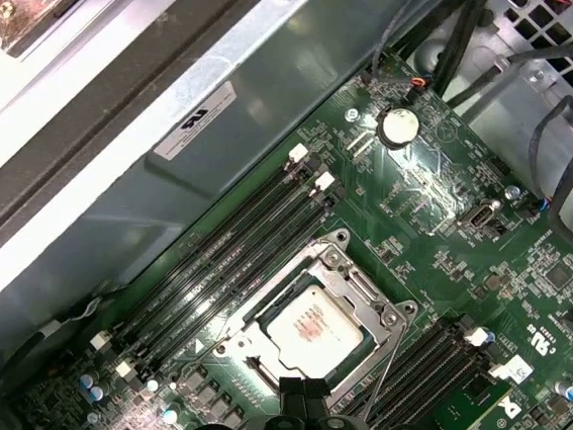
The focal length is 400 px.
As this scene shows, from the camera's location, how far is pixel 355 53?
20.6cm

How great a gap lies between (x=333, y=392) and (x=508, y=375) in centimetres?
9.9

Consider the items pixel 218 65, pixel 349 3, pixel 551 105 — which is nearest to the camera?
pixel 218 65

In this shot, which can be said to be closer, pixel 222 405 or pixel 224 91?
pixel 224 91

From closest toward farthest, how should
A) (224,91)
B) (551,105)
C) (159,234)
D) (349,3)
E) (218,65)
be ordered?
1. (218,65)
2. (224,91)
3. (349,3)
4. (159,234)
5. (551,105)

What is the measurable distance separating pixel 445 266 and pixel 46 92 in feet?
0.890

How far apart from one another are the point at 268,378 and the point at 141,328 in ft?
0.253

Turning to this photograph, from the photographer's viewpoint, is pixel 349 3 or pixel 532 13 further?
pixel 532 13

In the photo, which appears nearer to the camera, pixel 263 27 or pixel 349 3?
pixel 263 27

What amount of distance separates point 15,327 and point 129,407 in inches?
4.04

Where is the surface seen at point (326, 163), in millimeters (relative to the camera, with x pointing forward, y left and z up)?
(231, -23, 29)

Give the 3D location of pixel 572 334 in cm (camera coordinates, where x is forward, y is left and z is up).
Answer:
(22.6, -16.1, -6.7)

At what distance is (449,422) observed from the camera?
0.203 m

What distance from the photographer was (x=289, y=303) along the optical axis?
0.720 feet

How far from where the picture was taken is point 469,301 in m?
0.227

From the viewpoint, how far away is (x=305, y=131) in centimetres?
23.2

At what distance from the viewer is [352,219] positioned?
22.9 centimetres

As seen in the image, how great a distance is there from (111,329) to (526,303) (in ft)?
0.763

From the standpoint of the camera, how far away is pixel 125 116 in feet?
0.268

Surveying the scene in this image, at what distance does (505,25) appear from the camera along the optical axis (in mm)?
244

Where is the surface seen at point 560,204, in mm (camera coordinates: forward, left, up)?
(203, -137, 5)

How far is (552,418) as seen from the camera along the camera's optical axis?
0.732 feet

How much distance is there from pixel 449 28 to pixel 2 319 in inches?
10.83
